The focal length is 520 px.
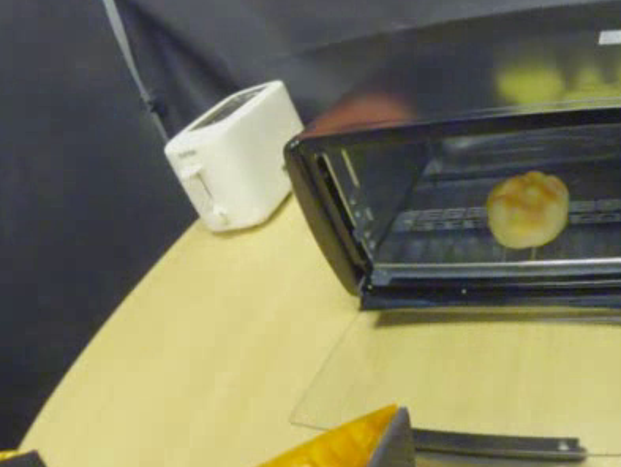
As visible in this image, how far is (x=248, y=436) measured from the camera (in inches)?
16.34

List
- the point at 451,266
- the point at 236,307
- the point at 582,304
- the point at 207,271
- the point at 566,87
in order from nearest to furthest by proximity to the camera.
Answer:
1. the point at 566,87
2. the point at 582,304
3. the point at 451,266
4. the point at 236,307
5. the point at 207,271

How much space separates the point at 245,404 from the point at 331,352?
101mm

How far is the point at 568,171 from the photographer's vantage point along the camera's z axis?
466 millimetres

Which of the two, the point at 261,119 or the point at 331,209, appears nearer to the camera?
the point at 331,209

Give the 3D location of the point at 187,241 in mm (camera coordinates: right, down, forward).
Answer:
(-202, 15, 797)

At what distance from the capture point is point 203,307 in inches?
24.13

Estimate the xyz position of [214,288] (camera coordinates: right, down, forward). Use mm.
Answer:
(-127, 77, 636)

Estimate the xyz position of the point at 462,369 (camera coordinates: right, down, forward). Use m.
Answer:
(0.114, 0.124, 0.378)

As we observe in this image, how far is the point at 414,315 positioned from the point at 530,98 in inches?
9.67

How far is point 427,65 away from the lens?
46.9 centimetres

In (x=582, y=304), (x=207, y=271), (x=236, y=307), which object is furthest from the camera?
(x=207, y=271)

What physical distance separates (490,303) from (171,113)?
0.805m

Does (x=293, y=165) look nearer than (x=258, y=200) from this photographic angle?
Yes

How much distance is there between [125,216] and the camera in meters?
0.945

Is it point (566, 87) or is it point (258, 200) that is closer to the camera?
point (566, 87)

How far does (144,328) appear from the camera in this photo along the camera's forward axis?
633mm

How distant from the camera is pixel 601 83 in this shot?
29.2 cm

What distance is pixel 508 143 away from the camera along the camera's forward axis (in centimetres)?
53.6

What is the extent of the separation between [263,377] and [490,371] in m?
0.216

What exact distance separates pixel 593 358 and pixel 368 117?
0.272 m

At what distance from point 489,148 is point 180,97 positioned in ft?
2.202

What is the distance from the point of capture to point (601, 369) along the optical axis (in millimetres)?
316
